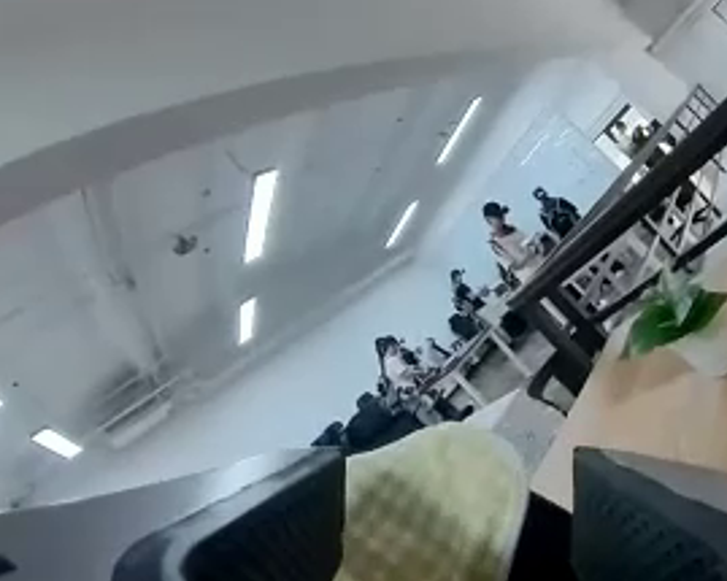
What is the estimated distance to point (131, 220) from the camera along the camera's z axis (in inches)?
143.19

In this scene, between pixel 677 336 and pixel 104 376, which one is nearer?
pixel 677 336

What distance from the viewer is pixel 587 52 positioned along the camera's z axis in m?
3.462

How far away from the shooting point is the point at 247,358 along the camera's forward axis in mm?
6111

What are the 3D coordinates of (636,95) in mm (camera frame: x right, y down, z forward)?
(3374, -2461, 4048)

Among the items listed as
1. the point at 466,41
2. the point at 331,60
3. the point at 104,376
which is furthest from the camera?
the point at 104,376

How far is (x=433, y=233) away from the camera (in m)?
6.645

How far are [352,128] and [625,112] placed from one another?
3607 mm

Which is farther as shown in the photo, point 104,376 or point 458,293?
point 458,293

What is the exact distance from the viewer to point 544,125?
497.2 centimetres

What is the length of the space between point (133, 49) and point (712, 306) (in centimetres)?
177.8

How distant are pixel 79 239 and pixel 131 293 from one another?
114.4 centimetres

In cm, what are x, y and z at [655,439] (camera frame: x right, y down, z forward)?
(42.8, 23.9, 50.5)

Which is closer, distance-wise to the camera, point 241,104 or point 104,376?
point 241,104

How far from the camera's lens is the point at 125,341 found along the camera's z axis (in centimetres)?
469.3

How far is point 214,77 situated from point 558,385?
6.306 feet

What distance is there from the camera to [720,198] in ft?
8.937

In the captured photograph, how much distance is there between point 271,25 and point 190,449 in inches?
210.60

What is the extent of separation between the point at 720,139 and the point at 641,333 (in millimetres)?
592

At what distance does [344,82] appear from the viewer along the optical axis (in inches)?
66.76

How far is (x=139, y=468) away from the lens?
16.653 feet

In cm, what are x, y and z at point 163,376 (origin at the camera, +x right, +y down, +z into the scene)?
(-276.1, 119.8, 555.8)

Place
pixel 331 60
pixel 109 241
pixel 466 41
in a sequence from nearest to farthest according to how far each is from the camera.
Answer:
pixel 331 60 < pixel 466 41 < pixel 109 241
